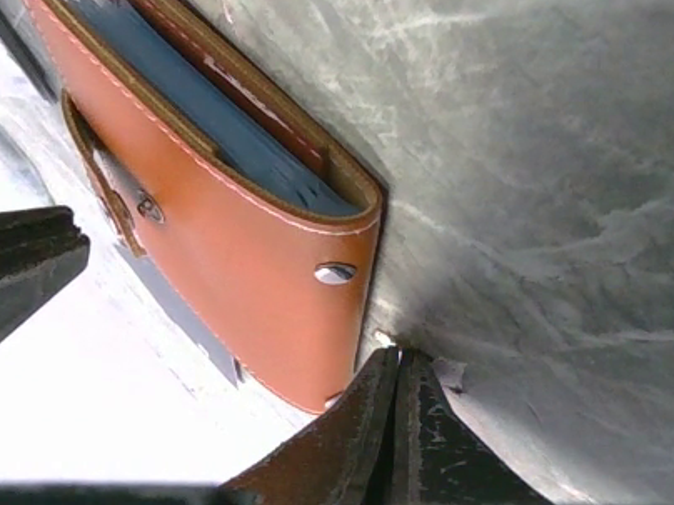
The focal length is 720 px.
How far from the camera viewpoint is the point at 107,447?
2.217 ft

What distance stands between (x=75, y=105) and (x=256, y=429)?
345mm

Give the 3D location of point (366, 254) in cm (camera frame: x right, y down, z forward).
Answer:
(0.5, 0.0, 11.9)

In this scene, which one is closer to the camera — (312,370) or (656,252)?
(656,252)

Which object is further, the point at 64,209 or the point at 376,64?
the point at 64,209

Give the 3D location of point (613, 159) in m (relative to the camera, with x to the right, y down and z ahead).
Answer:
(0.027, -0.009, 0.068)

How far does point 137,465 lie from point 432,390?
24.53 inches

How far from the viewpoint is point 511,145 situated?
8.0 cm

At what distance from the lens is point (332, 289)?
0.127 m

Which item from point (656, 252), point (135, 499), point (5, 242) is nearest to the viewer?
point (135, 499)

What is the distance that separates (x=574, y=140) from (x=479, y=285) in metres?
0.040

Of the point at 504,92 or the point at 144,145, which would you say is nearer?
the point at 504,92

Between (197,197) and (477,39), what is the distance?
7.1 cm

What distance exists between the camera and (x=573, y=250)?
83 millimetres

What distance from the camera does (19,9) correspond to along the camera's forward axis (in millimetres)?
229

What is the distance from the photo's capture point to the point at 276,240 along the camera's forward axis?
0.392 feet

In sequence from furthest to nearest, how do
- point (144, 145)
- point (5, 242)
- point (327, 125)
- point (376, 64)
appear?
point (5, 242), point (144, 145), point (327, 125), point (376, 64)

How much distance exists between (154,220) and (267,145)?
6.4 centimetres

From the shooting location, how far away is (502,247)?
0.095 metres

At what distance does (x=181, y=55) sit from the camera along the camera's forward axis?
12.8 cm

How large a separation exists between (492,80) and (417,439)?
4.7cm

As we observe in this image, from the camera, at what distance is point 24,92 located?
0.313 m

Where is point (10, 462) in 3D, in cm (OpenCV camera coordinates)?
(-27.7, 18.1, 65.0)
